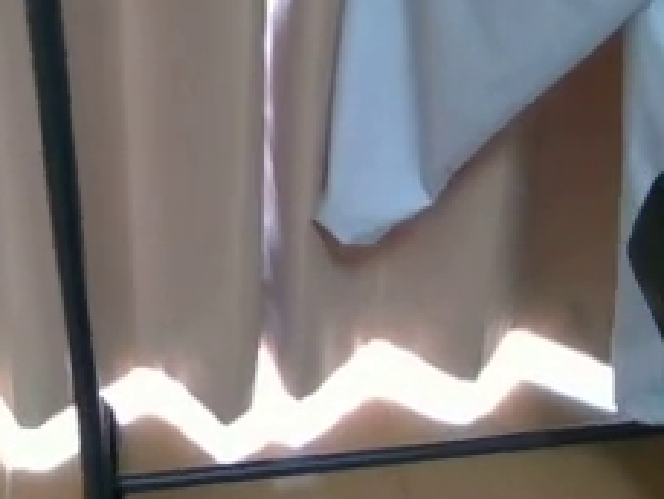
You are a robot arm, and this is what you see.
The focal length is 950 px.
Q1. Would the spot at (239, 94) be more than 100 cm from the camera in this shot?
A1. No

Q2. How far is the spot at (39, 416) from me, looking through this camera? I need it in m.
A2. It's 0.981 m away.

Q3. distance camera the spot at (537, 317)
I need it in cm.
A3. Somewhere near 107.1 cm.

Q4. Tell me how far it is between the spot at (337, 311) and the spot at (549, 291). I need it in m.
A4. It's about 0.231 m.

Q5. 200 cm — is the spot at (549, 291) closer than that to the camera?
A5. Yes

